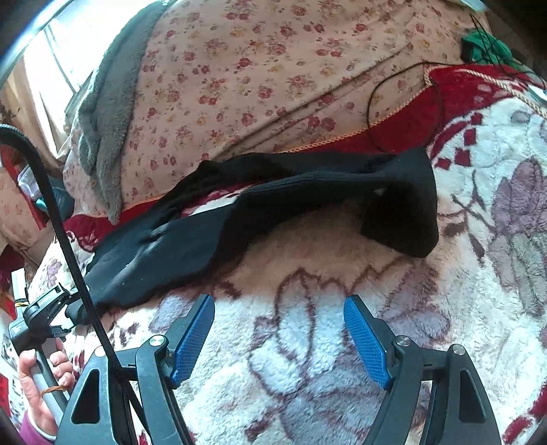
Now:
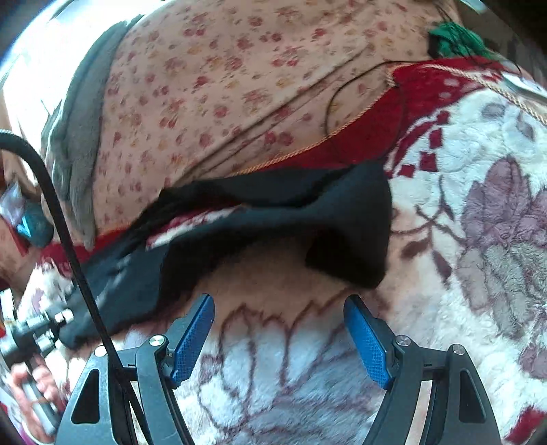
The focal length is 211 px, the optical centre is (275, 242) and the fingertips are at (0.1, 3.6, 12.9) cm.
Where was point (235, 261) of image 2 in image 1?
[290, 228]
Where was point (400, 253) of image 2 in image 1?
[442, 232]
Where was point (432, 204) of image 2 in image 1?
[466, 195]
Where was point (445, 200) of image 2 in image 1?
[477, 192]
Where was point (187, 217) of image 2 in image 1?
[229, 190]
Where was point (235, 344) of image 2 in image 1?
[292, 306]
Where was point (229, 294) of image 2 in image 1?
[285, 258]
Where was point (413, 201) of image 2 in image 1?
[449, 191]
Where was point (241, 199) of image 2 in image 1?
[289, 173]
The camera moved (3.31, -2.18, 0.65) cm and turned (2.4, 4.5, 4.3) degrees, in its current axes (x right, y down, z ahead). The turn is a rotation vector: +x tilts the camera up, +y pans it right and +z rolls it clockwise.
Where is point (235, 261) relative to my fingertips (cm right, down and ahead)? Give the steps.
Match in image 1: (290, 228)
Lens distortion: small
Without the rotation = (290, 228) rotated by (-2.4, -4.5, -4.3) degrees = (273, 236)
Disparity in x = 273 - 235 = 38 px
Pixels from centre = 273 - 275 = -2 px
Depth = (focal length × move right - pixels from centre × move ahead) / disparity = (211 × 3.31 - (-2) × 0.65) / 38 = (698.41 - (-1.3)) / 38 = 699.71 / 38 = 18.4 cm
Right of the camera = (x - centre x) × depth / focal length = (235 - 275) × 18.4 / 211 = -3.5 cm
Down from the camera = (y - centre y) × depth / focal length = (261 - 242) × 18.4 / 211 = 1.7 cm
From the fingertips = (right, down, depth) - fingertips = (-3.5, 1.7, 18.4) - (0.1, 3.6, 12.9) = (-3.6, -1.9, 5.5) cm
Would the fingertips close on that exact spot? no
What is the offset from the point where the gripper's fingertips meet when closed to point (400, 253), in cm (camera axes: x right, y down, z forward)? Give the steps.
Match in image 1: (442, 232)
Lens distortion: too large to triangulate
Depth by eye ≈ 14.2 cm
Right of the camera ≈ 9.7 cm
Down from the camera ≈ 0.9 cm
From the fingertips = (right, down, depth) - fingertips = (9.7, 0.9, 14.2) - (0.1, 3.6, 12.9) = (9.6, -2.7, 1.3) cm
Would the fingertips close on that exact spot? no
